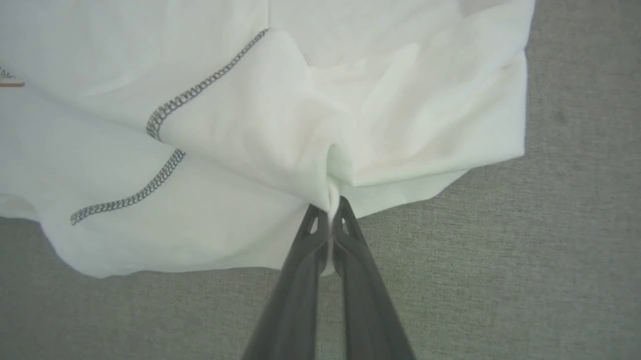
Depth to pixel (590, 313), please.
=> 0.117 m
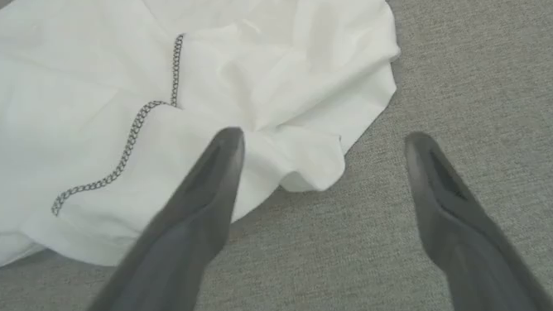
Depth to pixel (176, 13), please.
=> 0.252 m
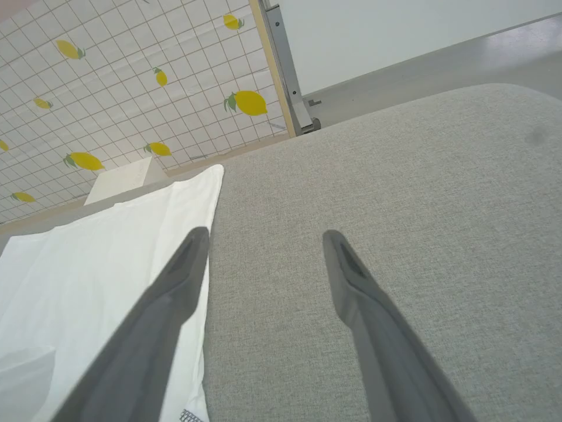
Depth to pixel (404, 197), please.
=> 0.281 m
